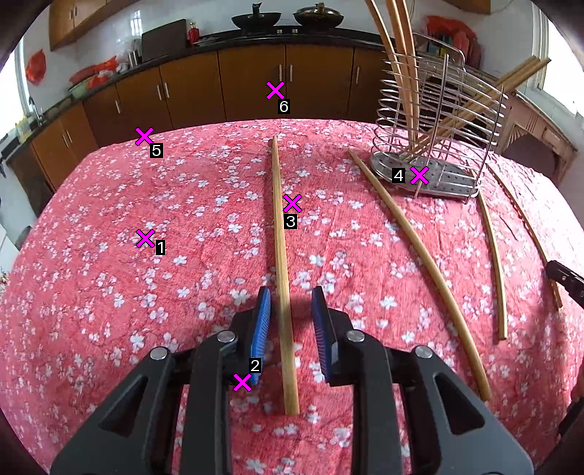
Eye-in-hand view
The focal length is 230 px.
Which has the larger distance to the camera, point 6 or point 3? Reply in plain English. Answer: Of point 6 and point 3, the more distant from the viewpoint is point 6.
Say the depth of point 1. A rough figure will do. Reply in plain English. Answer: The camera sees point 1 at a depth of 0.16 m.
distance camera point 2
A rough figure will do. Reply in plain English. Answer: The camera sees point 2 at a depth of 0.06 m.
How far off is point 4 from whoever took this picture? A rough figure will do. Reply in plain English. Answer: Along the camera's viewing axis, point 4 is 0.21 m out.
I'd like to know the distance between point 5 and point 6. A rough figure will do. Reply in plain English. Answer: Point 6 lies at a distance from point 5 of about 0.96 m.
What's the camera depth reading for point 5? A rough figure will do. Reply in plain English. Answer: From the lens, point 5 is about 1.22 m away.
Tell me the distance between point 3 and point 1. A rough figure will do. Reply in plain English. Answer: A string stretched from point 3 to point 1 would measure 0.13 m.
